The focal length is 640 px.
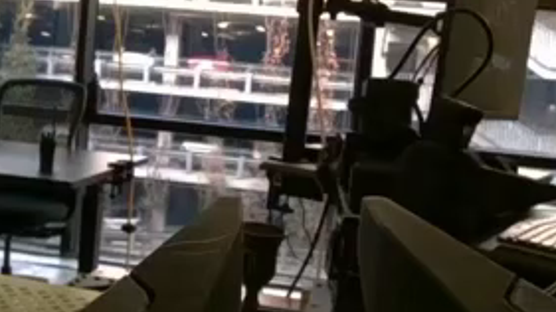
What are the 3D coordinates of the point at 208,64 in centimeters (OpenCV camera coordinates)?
(-35.5, -46.9, 322.4)

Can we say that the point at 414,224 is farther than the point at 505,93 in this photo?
No

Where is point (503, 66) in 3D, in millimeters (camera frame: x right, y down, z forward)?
(464, -187, 1341)

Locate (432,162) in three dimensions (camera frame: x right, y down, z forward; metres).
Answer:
(0.139, 0.005, 0.592)

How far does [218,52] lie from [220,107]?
0.281 metres

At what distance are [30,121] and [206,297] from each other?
315.9 cm

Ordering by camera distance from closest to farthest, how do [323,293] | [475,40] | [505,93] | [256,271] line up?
[256,271] → [323,293] → [475,40] → [505,93]

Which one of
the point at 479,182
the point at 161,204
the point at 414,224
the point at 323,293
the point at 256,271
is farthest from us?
the point at 161,204

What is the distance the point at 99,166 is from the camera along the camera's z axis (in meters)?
2.345

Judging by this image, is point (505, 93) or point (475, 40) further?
point (505, 93)

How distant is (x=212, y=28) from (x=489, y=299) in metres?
3.217

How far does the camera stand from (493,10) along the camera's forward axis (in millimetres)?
1253

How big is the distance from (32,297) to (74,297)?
31 mm

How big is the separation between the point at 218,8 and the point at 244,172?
2.757ft

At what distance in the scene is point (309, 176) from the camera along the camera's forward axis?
1.246 meters

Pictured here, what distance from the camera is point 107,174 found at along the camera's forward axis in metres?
2.256

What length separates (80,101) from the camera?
308.1cm

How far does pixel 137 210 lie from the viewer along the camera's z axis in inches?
131.56

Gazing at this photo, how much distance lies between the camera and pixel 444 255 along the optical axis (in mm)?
83

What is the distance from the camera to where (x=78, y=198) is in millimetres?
2397

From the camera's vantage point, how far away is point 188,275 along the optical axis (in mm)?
75

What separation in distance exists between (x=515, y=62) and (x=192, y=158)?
212.5cm
